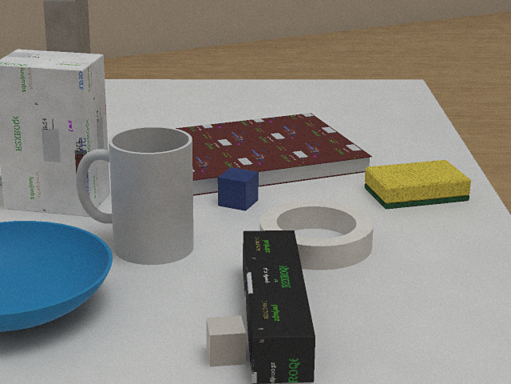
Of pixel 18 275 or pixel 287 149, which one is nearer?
pixel 18 275

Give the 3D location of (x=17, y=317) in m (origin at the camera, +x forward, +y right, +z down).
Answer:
(0.778, -0.181, 0.095)

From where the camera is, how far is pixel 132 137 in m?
0.963

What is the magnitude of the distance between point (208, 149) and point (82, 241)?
0.974ft

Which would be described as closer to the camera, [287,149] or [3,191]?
[3,191]

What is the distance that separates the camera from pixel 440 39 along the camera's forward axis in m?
4.883

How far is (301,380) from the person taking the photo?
758mm

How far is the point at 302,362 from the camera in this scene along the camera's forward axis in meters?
0.753

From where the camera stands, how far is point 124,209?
92.6 cm

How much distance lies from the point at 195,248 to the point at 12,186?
0.212m

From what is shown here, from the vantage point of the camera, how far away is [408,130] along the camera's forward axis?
1.300 metres

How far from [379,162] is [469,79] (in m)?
3.169

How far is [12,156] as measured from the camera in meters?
1.031

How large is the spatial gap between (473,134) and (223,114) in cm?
238.8

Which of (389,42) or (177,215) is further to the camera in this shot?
(389,42)

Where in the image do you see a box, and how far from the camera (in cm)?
(52,130), 101.1 cm

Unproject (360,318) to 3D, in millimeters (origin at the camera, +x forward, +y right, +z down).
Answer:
(851, 87, 105)

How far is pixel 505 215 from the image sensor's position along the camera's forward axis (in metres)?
1.052
